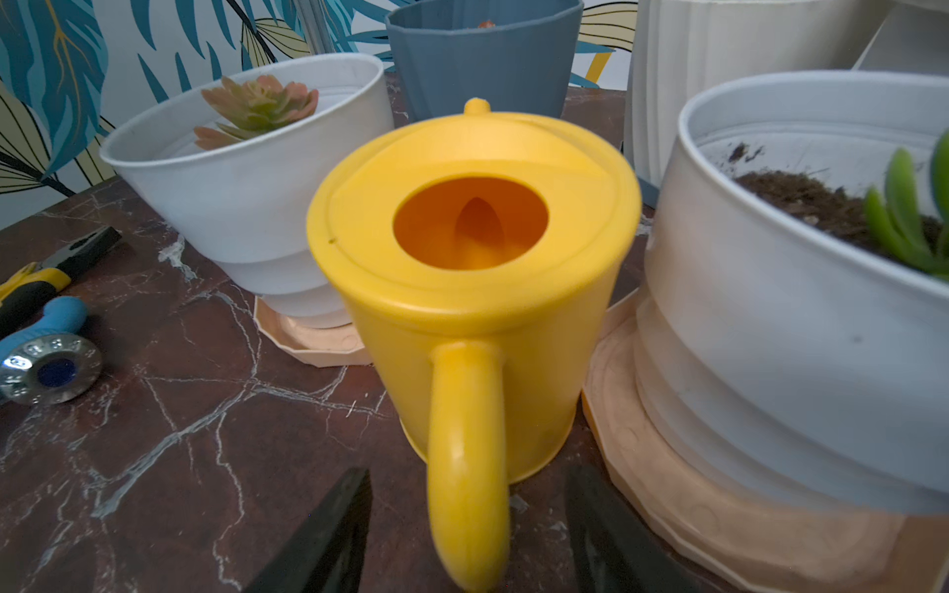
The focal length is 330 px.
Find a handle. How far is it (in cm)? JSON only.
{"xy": [464, 461], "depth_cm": 6.0}
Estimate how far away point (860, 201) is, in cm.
13.1
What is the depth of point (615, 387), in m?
0.171
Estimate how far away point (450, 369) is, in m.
0.070
